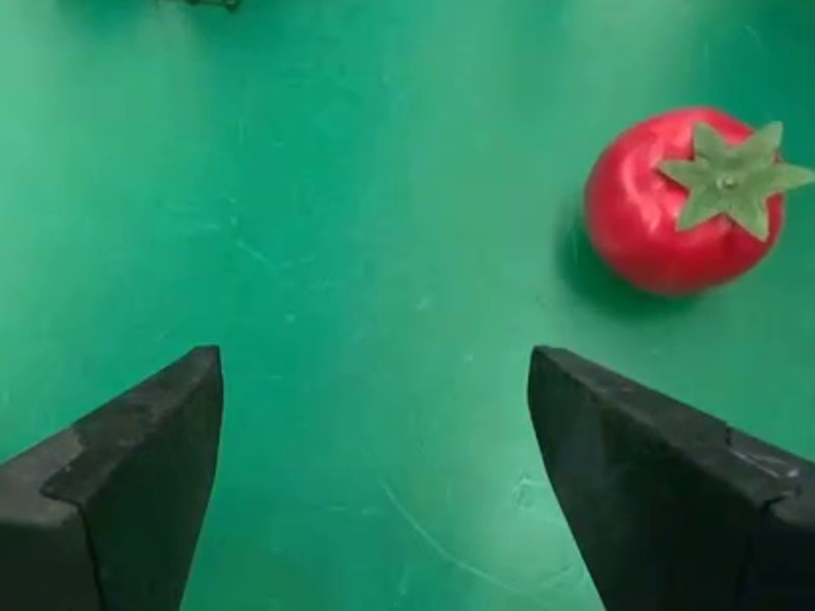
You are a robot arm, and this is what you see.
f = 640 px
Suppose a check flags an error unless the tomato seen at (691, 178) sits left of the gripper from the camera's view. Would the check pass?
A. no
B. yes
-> A
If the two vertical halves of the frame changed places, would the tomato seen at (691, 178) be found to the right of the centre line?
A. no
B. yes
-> A
